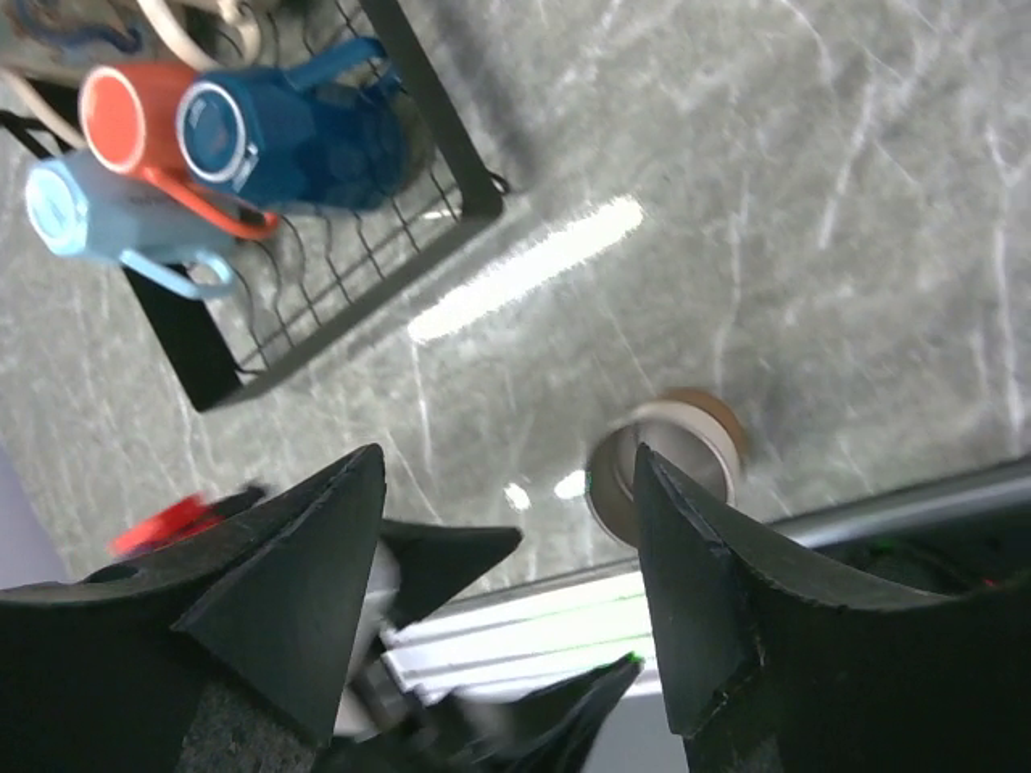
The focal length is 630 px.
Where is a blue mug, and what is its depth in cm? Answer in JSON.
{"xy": [277, 140], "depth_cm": 32.0}
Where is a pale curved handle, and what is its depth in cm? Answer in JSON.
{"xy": [187, 52], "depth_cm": 35.9}
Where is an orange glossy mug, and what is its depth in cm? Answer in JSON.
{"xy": [126, 100], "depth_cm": 35.5}
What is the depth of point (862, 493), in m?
0.36
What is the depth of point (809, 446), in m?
0.36
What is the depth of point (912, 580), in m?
0.31
